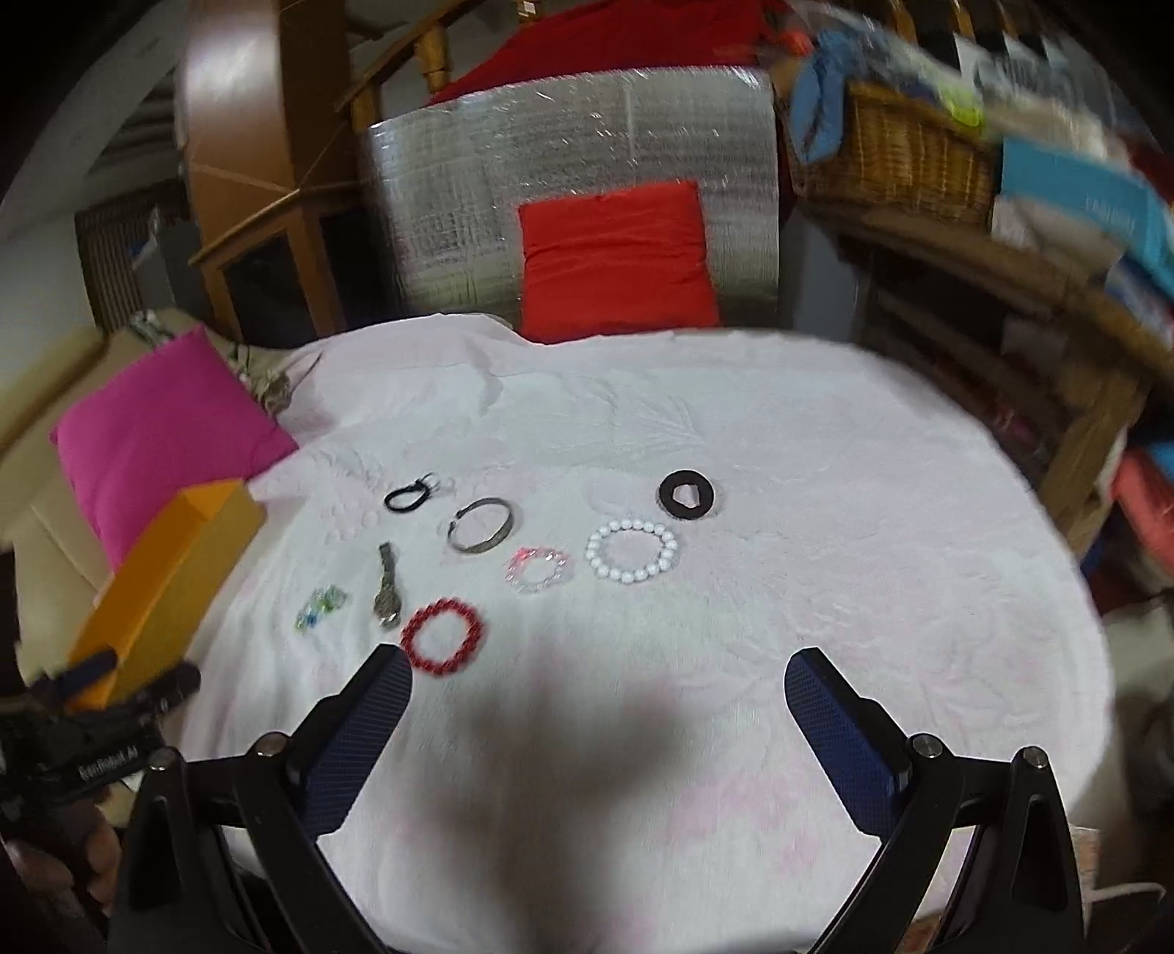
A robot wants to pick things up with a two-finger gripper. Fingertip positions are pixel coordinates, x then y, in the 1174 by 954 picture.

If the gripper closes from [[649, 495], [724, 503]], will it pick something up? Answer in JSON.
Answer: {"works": true}

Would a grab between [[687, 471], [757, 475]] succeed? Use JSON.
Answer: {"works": false, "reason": "misses"}

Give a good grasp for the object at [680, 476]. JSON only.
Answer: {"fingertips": [[647, 497], [725, 500]]}

